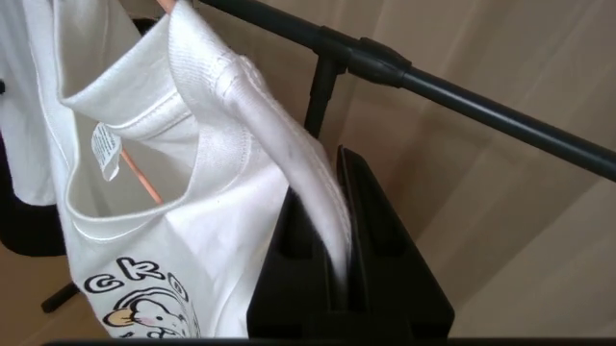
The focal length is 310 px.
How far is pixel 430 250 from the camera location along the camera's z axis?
71.8cm
